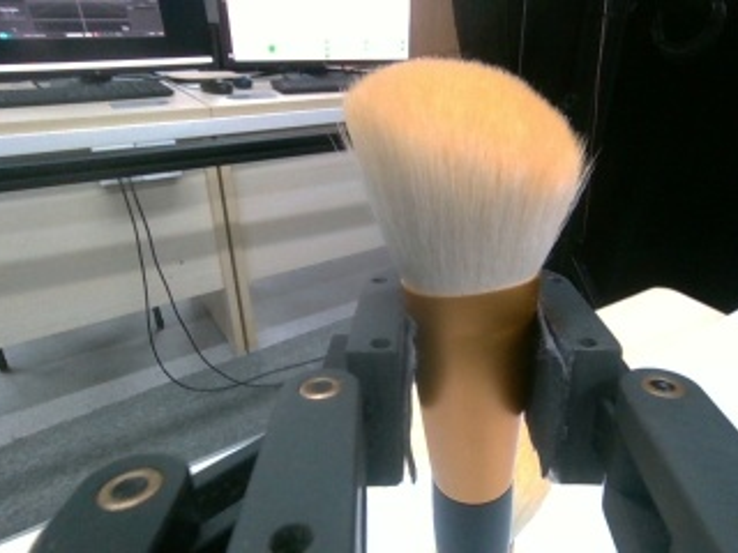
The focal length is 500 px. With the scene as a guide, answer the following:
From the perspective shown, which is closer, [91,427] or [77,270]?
[77,270]

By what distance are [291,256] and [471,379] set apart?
1462 millimetres

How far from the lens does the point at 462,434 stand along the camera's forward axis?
94 millimetres

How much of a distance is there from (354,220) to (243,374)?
0.567 meters

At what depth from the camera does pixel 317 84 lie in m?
1.468

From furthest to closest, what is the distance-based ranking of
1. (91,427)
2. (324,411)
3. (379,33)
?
1. (379,33)
2. (91,427)
3. (324,411)

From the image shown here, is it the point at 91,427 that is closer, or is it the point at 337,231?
the point at 91,427

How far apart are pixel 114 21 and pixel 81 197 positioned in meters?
0.496

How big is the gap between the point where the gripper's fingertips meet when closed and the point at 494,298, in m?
0.031

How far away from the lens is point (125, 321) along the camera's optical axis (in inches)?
67.88

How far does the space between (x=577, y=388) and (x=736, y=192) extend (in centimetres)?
135.4

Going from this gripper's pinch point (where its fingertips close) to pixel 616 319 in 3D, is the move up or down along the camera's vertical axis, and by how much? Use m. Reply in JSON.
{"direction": "down", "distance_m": 0.041}

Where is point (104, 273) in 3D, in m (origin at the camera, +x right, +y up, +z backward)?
(-0.627, 0.008, -1.256)

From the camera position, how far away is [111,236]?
48.31 inches

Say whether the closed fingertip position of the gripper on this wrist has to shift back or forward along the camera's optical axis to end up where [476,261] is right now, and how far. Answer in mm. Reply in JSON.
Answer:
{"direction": "back", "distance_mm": 34}

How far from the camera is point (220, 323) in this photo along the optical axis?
63.43 inches

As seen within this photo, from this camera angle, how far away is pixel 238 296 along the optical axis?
1.480 m

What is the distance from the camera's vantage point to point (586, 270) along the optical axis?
1.522 m

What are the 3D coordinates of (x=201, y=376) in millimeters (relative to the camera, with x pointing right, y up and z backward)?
(-475, -288, -1483)

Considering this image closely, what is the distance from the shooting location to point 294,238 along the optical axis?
1.502 meters

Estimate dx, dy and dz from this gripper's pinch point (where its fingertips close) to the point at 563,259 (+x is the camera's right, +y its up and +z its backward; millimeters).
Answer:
(583, 61, -1386)

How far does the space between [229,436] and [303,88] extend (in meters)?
0.955

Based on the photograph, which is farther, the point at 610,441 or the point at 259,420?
the point at 259,420

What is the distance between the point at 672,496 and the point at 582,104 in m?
1.420

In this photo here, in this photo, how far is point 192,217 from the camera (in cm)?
130.9

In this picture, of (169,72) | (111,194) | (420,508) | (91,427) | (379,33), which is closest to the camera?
(420,508)

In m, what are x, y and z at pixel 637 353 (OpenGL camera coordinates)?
(0.269, -0.078, -0.478)
